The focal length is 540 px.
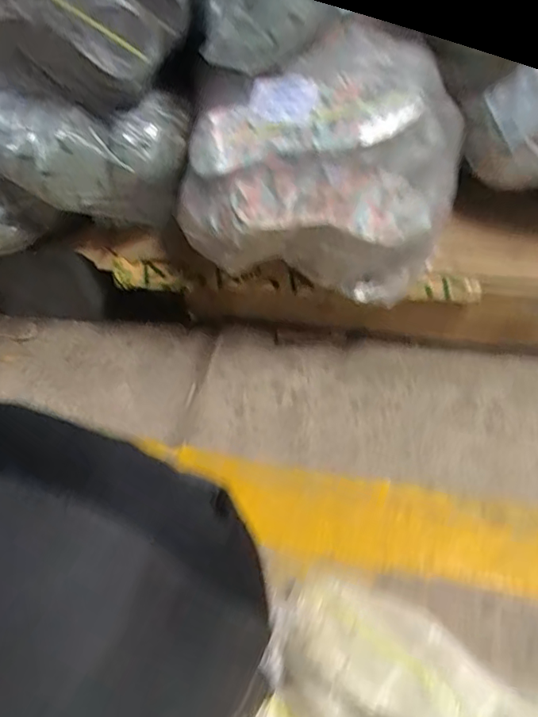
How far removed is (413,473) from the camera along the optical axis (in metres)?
0.681

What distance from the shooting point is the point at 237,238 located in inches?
25.01

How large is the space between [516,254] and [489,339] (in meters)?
0.128

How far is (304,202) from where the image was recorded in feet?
1.969

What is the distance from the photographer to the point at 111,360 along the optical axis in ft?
2.661

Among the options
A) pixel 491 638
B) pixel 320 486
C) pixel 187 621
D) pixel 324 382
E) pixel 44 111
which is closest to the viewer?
pixel 187 621

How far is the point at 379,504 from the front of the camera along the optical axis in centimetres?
68.5

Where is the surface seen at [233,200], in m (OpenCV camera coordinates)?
(-0.040, -0.181, 0.617)

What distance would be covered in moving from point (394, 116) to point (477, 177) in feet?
0.568

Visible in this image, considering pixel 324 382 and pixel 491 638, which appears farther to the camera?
pixel 324 382

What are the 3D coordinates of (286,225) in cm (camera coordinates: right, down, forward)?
(2.0, -15.3, 62.2)

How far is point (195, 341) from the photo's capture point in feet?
2.643

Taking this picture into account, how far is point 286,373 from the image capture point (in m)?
0.782

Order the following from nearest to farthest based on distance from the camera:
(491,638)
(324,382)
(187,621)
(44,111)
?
(187,621) → (491,638) → (44,111) → (324,382)

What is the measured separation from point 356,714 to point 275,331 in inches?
20.42

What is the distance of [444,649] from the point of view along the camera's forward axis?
0.445m

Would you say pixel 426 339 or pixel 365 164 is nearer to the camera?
pixel 365 164

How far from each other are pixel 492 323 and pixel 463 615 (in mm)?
397

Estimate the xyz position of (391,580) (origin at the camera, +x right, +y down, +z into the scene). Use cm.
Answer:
(13.6, 24.6, 59.9)

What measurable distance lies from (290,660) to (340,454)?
0.278 m

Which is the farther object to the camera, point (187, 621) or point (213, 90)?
point (213, 90)

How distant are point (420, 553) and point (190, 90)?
626mm

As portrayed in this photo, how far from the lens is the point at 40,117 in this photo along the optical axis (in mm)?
608
